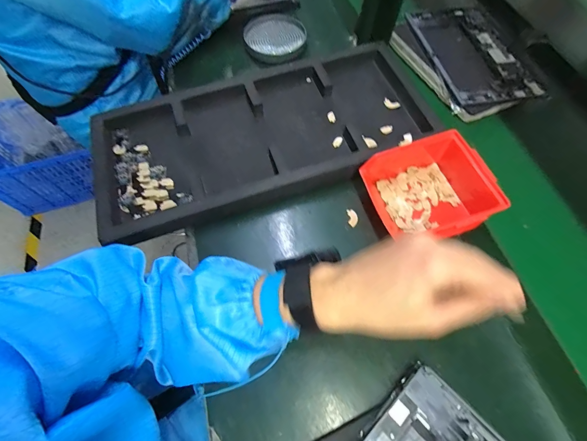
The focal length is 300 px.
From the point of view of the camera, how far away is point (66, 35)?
531 mm

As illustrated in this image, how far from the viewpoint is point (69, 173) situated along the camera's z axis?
110.3 centimetres

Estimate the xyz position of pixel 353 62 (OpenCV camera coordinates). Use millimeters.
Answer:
(99, -263, 501)

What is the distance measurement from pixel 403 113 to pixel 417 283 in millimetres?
342

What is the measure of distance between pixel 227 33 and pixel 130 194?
357 mm

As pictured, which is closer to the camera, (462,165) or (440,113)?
(462,165)

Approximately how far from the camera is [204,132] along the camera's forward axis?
0.459 meters

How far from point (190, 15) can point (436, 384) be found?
630 millimetres

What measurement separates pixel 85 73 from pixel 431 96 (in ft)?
2.135

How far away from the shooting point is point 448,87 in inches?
19.78

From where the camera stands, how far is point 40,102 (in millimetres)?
642

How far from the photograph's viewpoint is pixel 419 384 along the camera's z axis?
0.312m

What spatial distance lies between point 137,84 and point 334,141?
44.2cm

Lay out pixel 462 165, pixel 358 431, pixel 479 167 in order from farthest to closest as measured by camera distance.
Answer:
pixel 462 165
pixel 479 167
pixel 358 431

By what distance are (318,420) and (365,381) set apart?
6.3 centimetres

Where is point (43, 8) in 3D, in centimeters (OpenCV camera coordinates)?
(-40.7, -34.5, 48.8)

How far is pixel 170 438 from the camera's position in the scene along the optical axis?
37.1cm

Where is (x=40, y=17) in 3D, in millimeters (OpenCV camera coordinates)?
(-420, -337, 497)

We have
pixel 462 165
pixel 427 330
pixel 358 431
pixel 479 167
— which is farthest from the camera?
pixel 462 165

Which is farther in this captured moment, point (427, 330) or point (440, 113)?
point (440, 113)

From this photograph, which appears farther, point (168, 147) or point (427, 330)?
point (168, 147)

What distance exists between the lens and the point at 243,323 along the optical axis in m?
0.262

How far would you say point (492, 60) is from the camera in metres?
0.531
